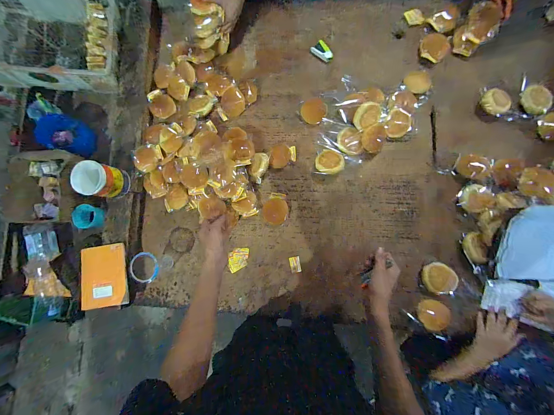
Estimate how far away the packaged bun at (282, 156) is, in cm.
83.6
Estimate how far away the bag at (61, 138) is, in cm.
90.8
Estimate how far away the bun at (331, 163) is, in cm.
82.4
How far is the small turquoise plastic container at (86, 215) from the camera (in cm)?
86.0
